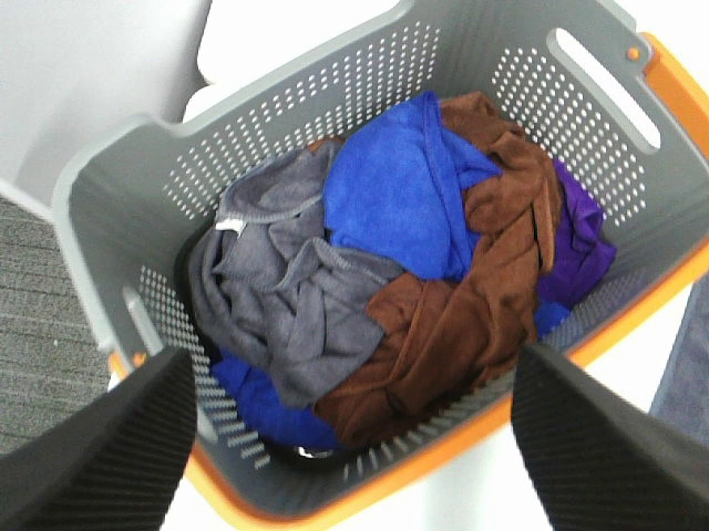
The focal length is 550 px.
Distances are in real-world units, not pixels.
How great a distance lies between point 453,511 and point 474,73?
1.223ft

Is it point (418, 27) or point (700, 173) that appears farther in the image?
point (418, 27)

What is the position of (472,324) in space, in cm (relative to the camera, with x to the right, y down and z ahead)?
(9.0, 6.3, 41.1)

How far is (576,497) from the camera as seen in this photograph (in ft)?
0.31

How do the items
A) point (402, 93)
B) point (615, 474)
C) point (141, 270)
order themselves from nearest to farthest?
point (615, 474), point (141, 270), point (402, 93)

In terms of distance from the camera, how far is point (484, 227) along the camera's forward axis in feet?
1.47

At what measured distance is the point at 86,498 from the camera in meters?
0.07

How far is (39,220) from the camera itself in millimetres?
1272

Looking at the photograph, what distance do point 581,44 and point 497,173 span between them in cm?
10.7

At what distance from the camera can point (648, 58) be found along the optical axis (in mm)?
350

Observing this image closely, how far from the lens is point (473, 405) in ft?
1.10

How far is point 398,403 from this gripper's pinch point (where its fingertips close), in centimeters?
29.6

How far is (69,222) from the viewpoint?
0.31 meters

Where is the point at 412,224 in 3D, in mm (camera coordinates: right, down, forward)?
(48, -14, 439)

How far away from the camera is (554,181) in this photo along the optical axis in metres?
0.46

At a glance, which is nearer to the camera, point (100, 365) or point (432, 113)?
point (432, 113)

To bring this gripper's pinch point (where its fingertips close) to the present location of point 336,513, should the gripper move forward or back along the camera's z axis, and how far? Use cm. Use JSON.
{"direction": "forward", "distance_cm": 14.8}

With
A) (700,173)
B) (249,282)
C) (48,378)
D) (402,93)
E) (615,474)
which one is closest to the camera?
(615,474)

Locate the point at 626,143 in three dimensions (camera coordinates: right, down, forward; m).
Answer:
(0.200, -0.072, 0.403)

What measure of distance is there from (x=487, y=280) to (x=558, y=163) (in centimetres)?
13.7

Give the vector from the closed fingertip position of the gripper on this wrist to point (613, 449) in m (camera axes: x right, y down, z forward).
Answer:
(0.038, -0.001, -0.040)

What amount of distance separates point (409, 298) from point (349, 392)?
0.09m

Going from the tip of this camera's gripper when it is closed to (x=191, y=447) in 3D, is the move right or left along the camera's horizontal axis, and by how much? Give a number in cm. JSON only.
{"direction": "left", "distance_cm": 3.4}

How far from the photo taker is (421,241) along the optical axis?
0.44 m

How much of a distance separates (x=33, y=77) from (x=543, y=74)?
36.9 centimetres

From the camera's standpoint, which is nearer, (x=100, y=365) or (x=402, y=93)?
(x=402, y=93)

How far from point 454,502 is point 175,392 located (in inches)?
15.86
